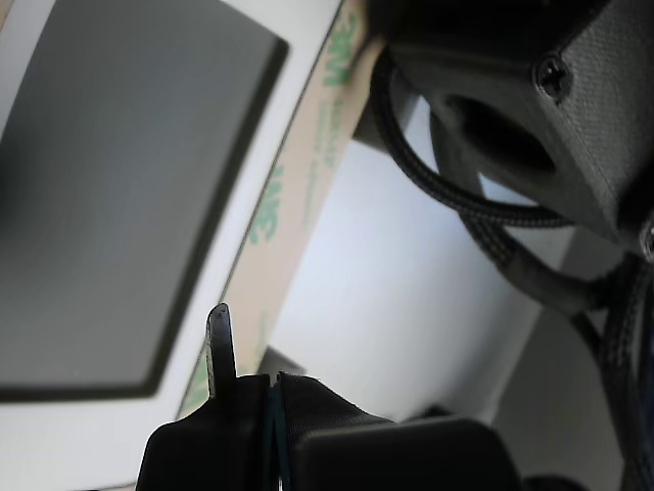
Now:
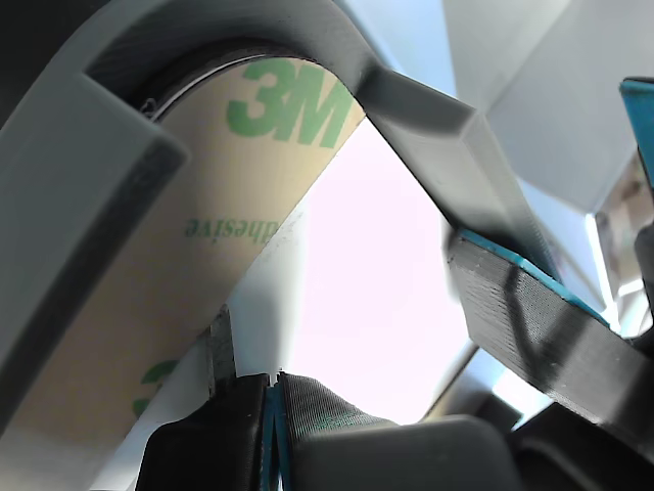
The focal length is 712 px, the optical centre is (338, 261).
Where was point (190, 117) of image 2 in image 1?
out of view
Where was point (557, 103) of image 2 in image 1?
out of view
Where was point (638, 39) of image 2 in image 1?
out of view
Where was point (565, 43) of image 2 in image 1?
out of view
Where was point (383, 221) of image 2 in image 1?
out of view
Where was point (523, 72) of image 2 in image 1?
out of view
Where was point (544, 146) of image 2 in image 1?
out of view
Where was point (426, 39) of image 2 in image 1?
out of view
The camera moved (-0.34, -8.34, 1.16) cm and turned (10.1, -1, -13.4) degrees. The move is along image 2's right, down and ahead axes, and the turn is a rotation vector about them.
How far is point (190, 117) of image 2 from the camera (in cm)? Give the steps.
In image 1: out of view, so can't triangulate
Estimated depth ~ 8.9 cm
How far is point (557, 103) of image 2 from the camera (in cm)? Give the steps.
In image 1: out of view, so can't triangulate
Estimated depth ~ 32.5 cm
